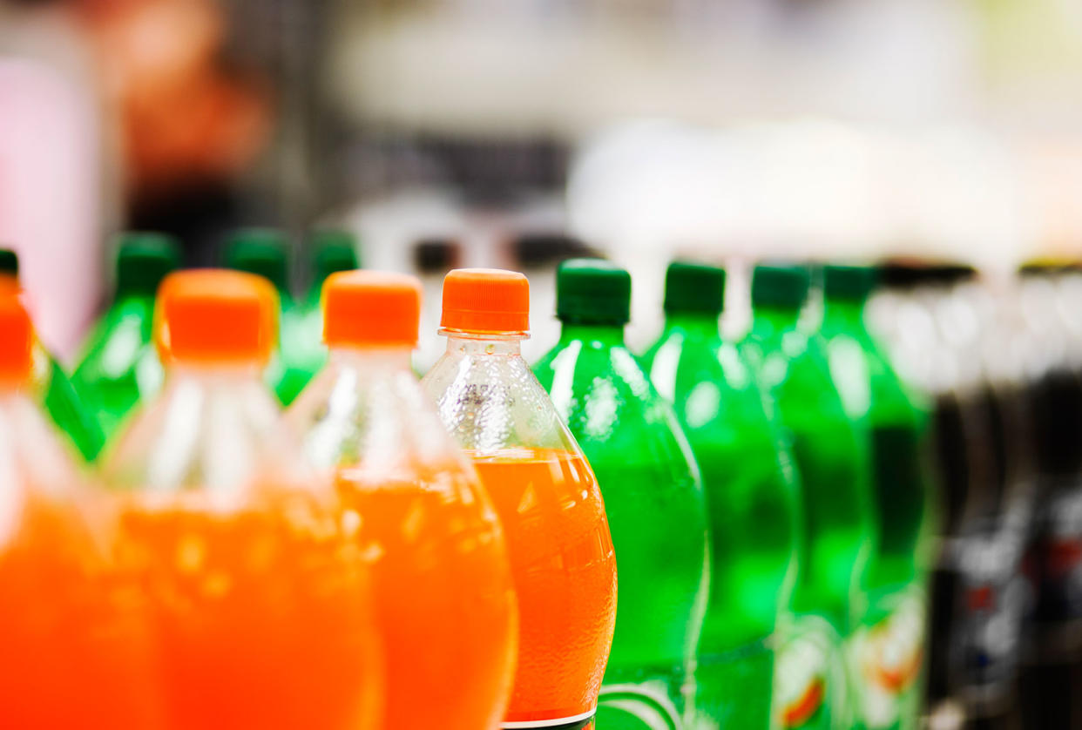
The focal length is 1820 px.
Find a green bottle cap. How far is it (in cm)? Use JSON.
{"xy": [593, 292], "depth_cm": 68.8}
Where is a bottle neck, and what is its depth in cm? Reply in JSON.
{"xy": [483, 343], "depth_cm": 64.7}
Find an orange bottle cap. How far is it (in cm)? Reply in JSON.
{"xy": [217, 316], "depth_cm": 50.4}
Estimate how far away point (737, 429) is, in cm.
79.1
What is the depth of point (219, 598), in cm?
50.0
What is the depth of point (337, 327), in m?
0.552
